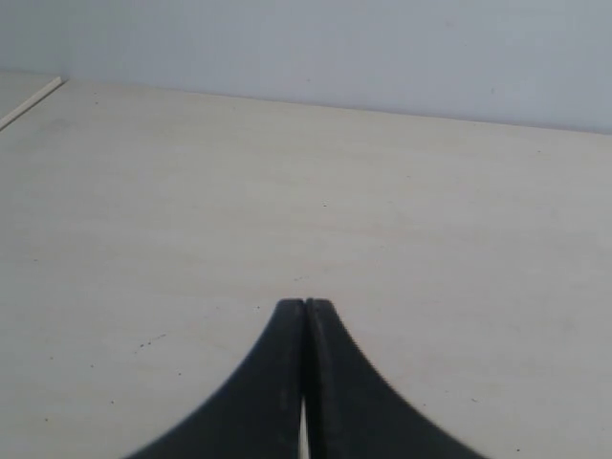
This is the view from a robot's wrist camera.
Query: How far away does pixel (65, 231) sit from the point where this was shot? Use centimetres. Leave out the unit.
Result: 41.2
Query: How far into the scene is pixel (426, 123), counting from the camera? Use centimetres. Leave out the unit.
Result: 64.1
Query: Which one is farther, camera-wise: pixel (318, 263) or pixel (163, 158)?
Result: pixel (163, 158)
Query: Pixel (354, 54) or pixel (140, 299): which one is nearer the camera?
Result: pixel (140, 299)
Query: What's the depth to pixel (341, 280)? Use centimetres. Leave out the unit.
Result: 38.4
